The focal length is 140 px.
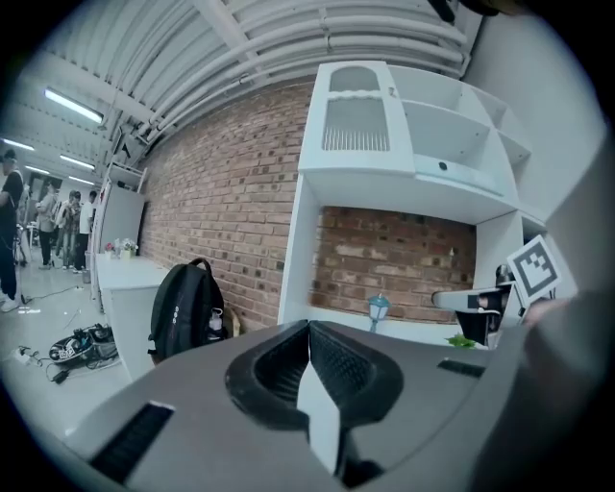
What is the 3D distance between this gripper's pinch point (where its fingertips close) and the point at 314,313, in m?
0.515

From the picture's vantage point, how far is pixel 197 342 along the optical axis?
45.9cm

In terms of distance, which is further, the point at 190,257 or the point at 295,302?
the point at 190,257

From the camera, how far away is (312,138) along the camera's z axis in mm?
364

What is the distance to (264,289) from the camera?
73.4 cm

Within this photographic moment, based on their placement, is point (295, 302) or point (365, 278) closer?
point (295, 302)

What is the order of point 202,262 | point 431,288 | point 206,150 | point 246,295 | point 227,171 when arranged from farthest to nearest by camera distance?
point 206,150 > point 227,171 > point 246,295 > point 202,262 > point 431,288

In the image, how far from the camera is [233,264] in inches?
31.68

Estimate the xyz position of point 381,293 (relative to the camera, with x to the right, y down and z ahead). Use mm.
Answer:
(327, 202, 579)

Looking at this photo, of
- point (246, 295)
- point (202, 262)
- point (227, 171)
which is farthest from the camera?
point (227, 171)

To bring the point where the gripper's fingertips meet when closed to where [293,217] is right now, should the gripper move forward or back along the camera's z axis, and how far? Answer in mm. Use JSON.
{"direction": "forward", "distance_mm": 267}

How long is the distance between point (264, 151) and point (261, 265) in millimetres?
716

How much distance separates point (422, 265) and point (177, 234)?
1.738 meters

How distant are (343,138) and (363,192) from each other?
0.174 metres

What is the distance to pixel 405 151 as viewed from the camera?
0.286 m

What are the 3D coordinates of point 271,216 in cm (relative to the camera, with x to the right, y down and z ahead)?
(-18.9, -16.3, 75.5)

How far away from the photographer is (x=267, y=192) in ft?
2.545

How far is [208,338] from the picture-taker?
0.507 metres

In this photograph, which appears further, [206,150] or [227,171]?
[206,150]

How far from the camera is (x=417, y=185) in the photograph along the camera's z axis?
32.0cm

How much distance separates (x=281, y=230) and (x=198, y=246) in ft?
2.270

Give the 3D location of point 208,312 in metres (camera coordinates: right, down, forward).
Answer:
(-0.424, 0.282, 0.525)

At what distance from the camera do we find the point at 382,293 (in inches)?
22.77

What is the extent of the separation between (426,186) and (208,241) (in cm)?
116.3

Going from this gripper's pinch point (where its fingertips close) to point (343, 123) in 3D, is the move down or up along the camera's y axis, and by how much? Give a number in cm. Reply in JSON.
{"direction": "up", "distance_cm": 42.4}

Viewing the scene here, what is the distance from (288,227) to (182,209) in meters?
1.105

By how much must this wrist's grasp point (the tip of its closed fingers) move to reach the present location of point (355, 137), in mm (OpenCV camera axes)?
(125, -357, 228)
